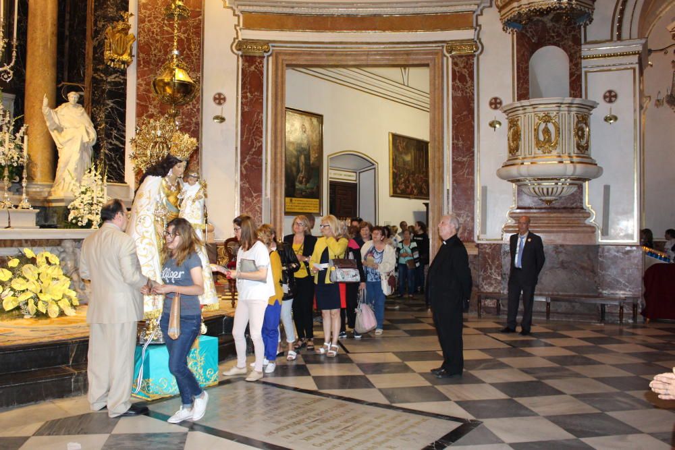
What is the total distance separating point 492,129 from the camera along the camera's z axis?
10594 millimetres

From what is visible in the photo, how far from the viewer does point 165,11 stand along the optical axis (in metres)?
9.72

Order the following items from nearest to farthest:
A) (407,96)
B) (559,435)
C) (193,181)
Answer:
(559,435), (193,181), (407,96)

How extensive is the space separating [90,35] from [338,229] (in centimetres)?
602

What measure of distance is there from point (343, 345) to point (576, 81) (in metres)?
6.40

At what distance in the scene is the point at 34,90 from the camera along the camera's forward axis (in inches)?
345

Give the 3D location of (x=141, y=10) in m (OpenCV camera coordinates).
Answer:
(-3.43, -3.75, 10.38)

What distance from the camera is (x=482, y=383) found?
5539mm

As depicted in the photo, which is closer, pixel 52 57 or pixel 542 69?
pixel 52 57

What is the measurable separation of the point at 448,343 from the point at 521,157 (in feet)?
16.5

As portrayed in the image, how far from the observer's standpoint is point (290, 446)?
3852mm

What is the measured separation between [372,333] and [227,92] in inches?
209

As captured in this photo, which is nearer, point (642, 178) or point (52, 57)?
point (52, 57)

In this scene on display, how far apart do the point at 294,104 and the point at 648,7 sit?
7.64m

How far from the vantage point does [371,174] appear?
1738cm

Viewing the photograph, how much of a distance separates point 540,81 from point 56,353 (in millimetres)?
9125

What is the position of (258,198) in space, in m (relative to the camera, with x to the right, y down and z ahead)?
(-1.43, -0.48, 10.77)

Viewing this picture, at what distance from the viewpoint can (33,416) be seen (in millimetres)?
4480

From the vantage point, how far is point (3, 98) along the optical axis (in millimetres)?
8859

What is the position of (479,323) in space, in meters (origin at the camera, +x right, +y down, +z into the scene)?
(2.22, 1.54, 9.30)

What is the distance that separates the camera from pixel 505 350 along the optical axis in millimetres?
7090

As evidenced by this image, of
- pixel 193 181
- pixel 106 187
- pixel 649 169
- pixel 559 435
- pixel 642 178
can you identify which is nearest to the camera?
pixel 559 435

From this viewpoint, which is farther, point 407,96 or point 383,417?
point 407,96
